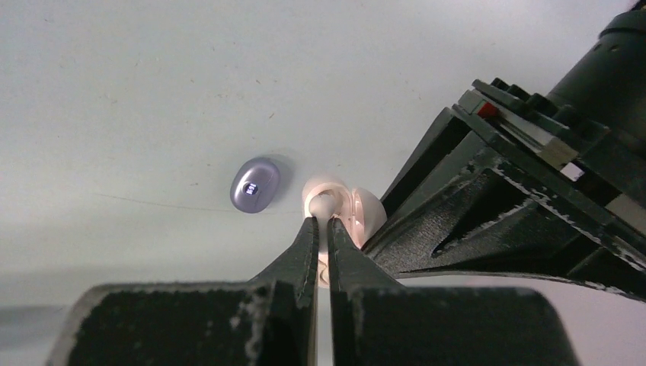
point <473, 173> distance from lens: 109 millimeters
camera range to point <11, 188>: 291 millimeters
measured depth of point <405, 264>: 146 millimeters
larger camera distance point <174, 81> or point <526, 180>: Point <174, 81>
